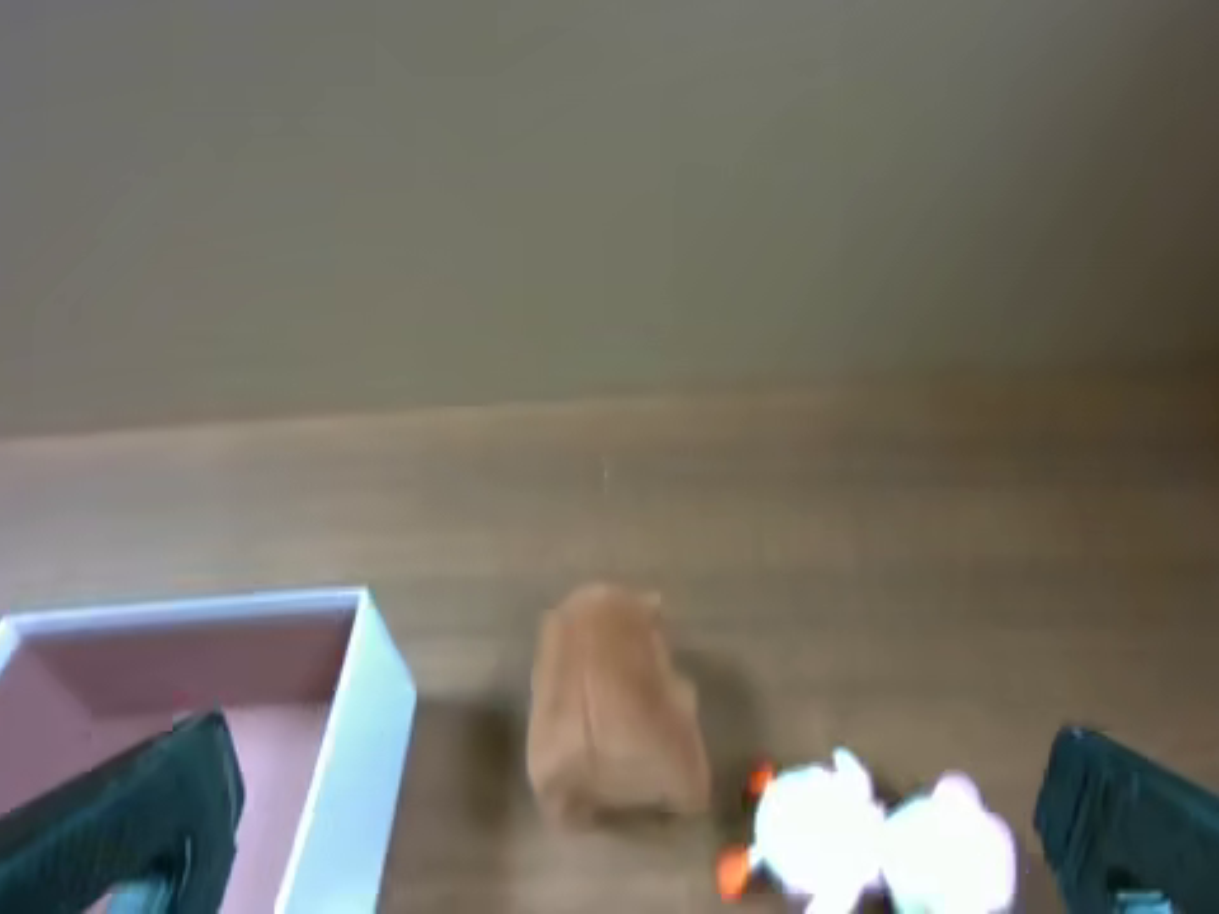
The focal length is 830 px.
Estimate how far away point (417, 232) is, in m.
0.57
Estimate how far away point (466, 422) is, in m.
0.65
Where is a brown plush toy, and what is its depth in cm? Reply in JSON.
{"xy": [613, 745], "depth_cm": 35.3}
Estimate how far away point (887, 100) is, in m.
0.51
